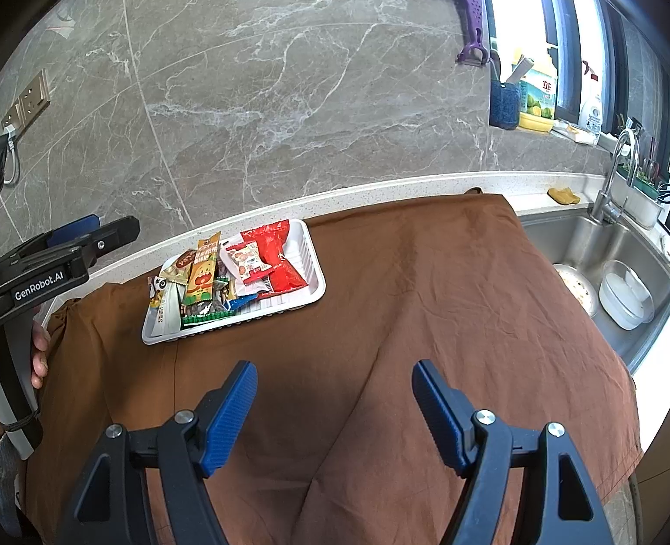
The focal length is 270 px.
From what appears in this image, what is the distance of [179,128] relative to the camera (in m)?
0.313

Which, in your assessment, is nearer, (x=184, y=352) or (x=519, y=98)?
(x=184, y=352)

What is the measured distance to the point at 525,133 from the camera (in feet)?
1.410

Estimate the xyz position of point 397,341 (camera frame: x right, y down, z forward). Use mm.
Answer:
(70, 76, 285)

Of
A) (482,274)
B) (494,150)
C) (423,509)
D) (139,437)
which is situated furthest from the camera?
(494,150)

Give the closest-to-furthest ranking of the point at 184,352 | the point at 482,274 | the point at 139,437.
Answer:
the point at 139,437
the point at 184,352
the point at 482,274

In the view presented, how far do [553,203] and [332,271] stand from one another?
2.010 feet

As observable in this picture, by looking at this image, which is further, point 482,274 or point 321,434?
point 482,274

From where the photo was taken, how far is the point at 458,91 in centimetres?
36.0

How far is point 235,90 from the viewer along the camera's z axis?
302mm

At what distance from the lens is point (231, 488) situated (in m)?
0.178

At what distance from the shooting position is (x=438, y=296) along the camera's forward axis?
32.4 centimetres

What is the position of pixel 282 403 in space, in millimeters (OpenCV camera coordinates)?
(-55, 134, 247)

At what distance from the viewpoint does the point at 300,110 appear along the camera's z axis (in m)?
0.349

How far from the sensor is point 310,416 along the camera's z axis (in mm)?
234

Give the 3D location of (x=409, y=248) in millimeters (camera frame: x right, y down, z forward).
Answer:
(111, -37, 386)

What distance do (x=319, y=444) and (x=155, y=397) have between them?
0.731 feet

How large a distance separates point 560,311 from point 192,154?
590mm

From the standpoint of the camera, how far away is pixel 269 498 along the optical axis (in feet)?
0.564

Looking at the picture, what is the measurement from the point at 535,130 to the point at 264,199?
64.2 cm

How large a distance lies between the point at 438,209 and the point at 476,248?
0.109 metres

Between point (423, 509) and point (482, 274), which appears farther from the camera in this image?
point (482, 274)

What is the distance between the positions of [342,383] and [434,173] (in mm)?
412
